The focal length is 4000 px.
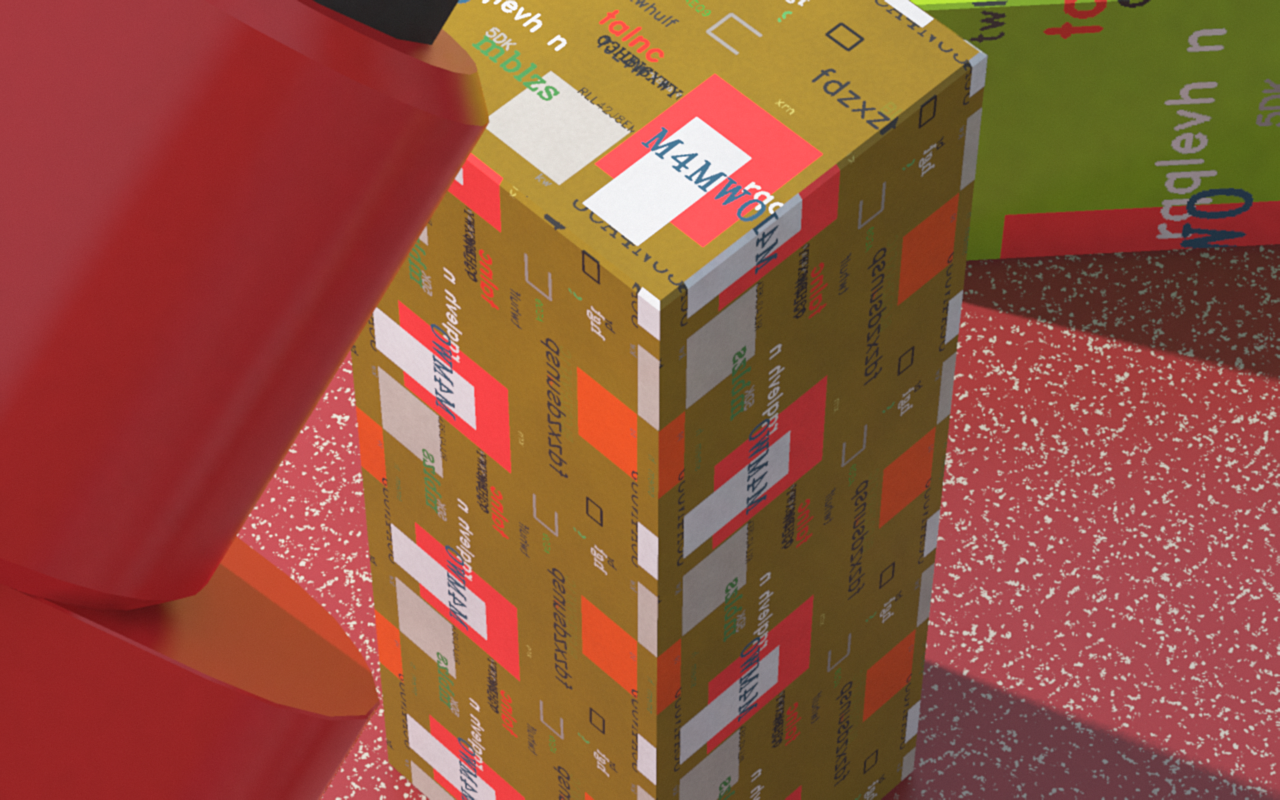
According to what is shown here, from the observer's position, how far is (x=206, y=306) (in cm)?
30.7

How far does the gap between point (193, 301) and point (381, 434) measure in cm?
33.4

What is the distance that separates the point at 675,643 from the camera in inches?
24.16

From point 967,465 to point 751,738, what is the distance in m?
0.125

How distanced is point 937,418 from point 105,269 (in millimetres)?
346

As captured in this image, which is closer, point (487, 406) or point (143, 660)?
point (143, 660)

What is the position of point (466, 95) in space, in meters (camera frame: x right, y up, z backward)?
(-0.014, 0.024, -0.320)

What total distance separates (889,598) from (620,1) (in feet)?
0.443

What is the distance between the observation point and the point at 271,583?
35.9 cm

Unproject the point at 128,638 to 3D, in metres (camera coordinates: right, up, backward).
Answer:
(-0.041, -0.019, -0.320)

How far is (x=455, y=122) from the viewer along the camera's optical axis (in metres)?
0.316

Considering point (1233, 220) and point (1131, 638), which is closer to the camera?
point (1131, 638)

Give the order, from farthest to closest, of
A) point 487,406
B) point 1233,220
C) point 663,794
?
point 1233,220 > point 663,794 > point 487,406

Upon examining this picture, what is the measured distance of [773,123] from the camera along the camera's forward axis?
0.564m

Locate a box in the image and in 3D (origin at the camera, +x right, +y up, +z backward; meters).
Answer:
[673,403], at (0.005, 0.000, -0.564)

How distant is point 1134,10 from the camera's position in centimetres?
74.2

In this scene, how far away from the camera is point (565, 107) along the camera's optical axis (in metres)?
0.565

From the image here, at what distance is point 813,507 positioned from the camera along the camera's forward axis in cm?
62.2
